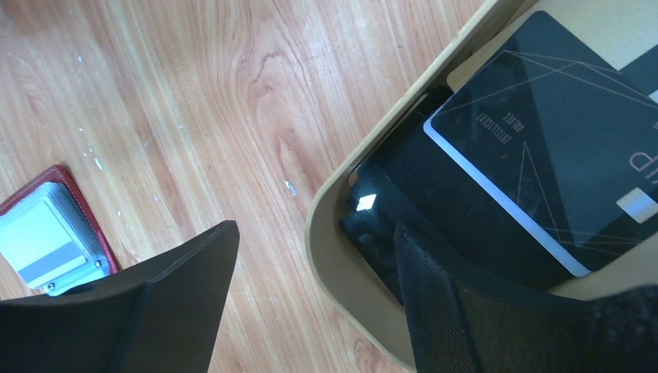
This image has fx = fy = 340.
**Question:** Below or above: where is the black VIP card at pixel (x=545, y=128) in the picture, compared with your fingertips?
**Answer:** In the picture, the black VIP card at pixel (x=545, y=128) is above the fingertips.

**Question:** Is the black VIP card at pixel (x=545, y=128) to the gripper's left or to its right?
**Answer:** Should be right.

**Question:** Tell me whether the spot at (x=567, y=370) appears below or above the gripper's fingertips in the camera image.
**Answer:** The spot at (x=567, y=370) appears below the gripper's fingertips in the camera image.

